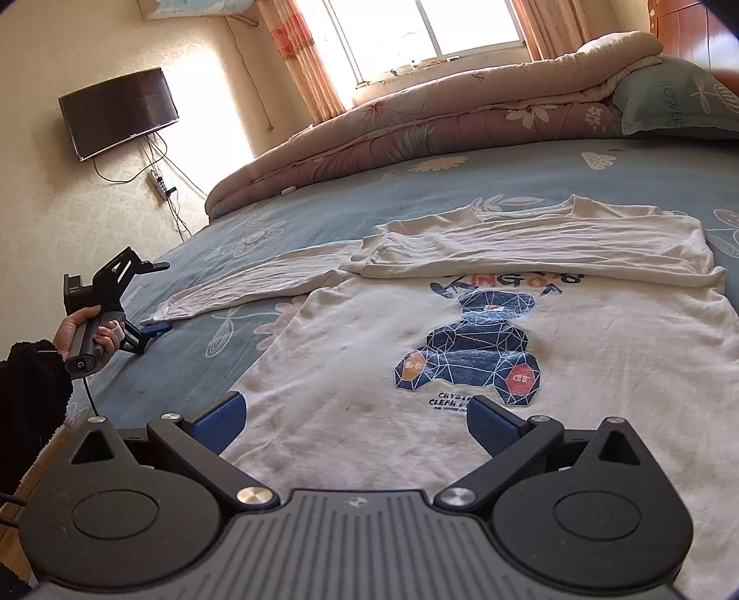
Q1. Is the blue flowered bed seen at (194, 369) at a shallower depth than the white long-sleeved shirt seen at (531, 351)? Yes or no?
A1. no

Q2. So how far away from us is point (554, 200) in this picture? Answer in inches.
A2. 15.7 in

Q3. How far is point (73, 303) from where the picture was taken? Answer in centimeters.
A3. 36.2 cm

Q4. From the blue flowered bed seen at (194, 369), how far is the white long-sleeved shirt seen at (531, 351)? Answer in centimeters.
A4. 34.9 cm

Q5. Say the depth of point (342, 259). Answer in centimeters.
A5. 47.8 cm

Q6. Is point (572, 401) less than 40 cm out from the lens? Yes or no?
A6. yes

